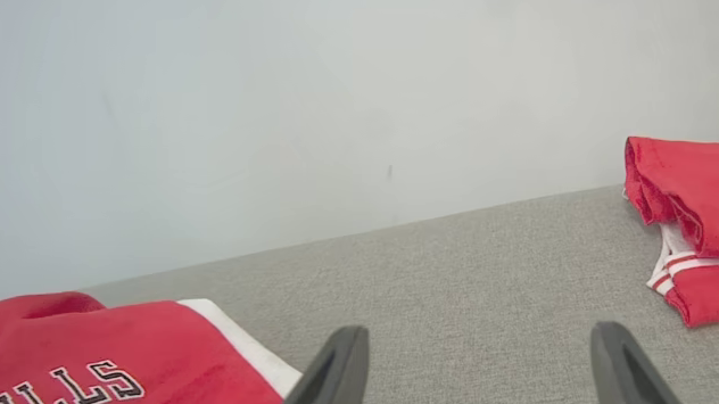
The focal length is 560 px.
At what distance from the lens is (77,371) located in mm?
235

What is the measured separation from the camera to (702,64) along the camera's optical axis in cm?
53.5

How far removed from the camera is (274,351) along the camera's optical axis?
1.116 feet

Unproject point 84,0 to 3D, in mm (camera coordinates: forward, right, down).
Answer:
(661, -256, -187)

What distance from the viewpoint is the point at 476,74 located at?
594mm

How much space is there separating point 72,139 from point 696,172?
65.0cm

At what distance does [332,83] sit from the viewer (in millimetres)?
631

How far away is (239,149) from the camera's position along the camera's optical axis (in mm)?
680

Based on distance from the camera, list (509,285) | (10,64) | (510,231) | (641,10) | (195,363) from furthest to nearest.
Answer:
(10,64) → (641,10) → (510,231) → (509,285) → (195,363)

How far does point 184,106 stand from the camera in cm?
67.6

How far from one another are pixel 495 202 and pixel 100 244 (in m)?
0.480

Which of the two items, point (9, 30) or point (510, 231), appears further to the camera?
point (9, 30)

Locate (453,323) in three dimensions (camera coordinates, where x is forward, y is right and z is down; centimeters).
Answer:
(30.5, 5.1, 6.6)

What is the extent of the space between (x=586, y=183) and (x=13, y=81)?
61.9 cm

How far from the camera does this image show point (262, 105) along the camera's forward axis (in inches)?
25.84

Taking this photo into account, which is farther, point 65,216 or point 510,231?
point 65,216

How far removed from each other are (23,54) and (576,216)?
595 millimetres

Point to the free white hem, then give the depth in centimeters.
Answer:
(248, 339), 25.9 centimeters
